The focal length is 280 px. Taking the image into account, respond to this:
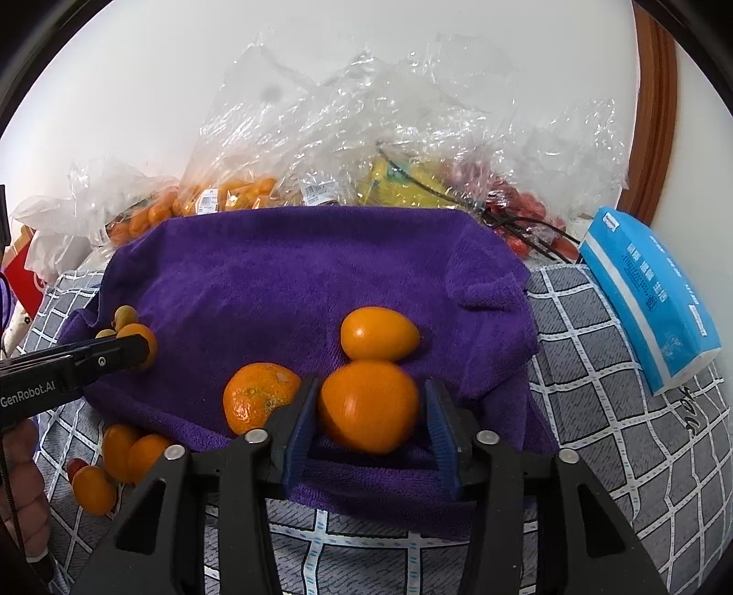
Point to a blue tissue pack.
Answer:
(651, 298)

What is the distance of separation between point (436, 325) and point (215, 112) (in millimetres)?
358

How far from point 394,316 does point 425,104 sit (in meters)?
0.201

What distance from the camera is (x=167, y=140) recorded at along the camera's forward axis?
0.317 meters

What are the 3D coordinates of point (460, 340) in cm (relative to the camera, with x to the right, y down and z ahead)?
(5.4, 1.8, 16.6)

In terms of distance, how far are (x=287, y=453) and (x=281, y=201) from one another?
0.879ft

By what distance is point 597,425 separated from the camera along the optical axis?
11.4 cm

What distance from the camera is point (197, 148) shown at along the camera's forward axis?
278 millimetres

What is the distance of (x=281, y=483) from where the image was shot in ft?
0.203

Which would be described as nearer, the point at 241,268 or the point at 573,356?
the point at 573,356

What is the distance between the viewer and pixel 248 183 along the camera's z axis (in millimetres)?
298

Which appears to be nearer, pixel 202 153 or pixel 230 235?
pixel 230 235

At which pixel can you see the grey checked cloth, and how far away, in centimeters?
(596,440), 10.8 centimeters

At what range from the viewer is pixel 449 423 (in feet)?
0.272

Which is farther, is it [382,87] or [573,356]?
[382,87]

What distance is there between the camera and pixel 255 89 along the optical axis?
0.770 ft

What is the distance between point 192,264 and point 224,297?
0.082m

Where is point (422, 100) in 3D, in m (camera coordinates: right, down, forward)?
(0.045, -0.190, 0.198)

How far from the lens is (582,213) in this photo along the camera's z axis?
12.18 inches
